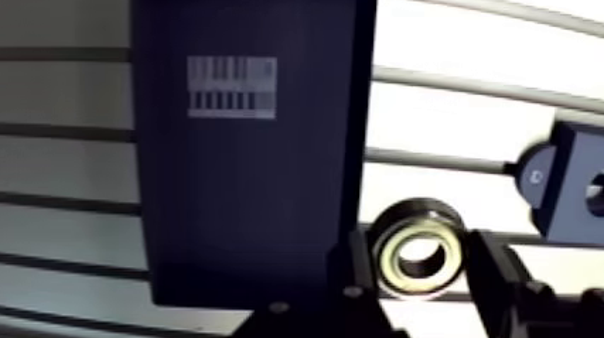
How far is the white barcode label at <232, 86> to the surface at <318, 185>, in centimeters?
7.9 cm.

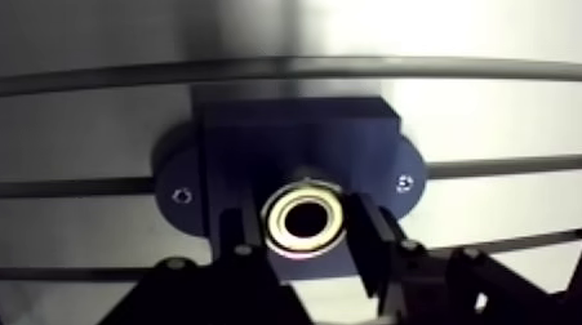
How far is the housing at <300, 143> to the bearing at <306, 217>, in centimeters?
2.7 cm.

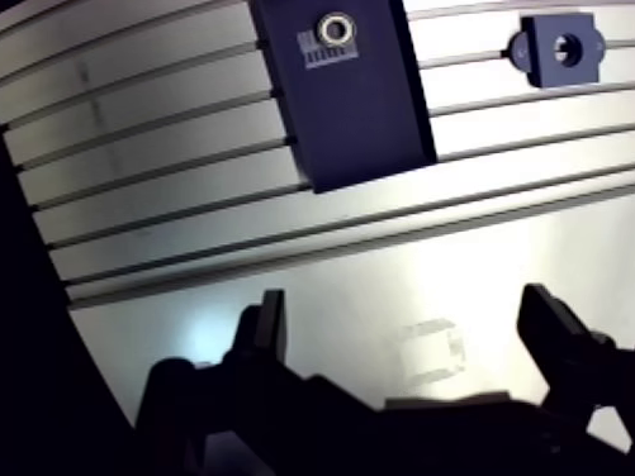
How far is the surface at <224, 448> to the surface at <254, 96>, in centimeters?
47.7 cm.

